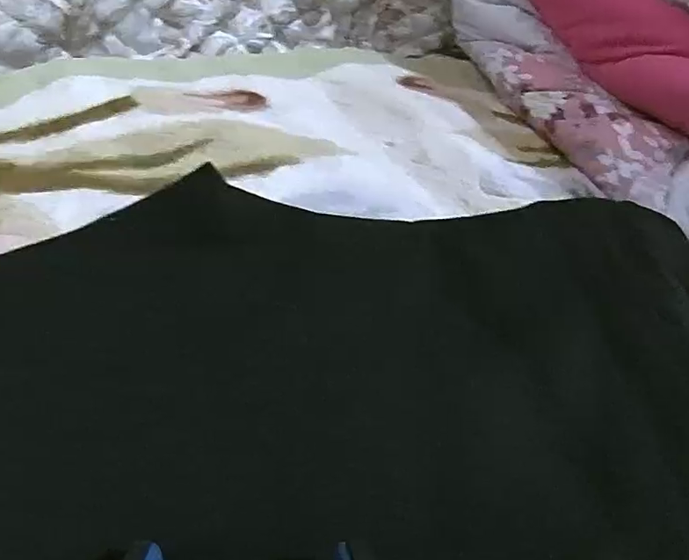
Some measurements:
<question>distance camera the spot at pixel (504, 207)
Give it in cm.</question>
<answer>31.0</answer>
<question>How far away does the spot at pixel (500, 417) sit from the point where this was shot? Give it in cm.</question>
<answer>17.4</answer>
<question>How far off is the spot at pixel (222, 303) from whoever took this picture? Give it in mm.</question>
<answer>182</answer>
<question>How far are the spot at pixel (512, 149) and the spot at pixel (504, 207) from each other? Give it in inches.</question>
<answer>5.2</answer>
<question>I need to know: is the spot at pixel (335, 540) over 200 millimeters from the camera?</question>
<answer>No</answer>
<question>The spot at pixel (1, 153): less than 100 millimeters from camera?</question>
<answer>No</answer>
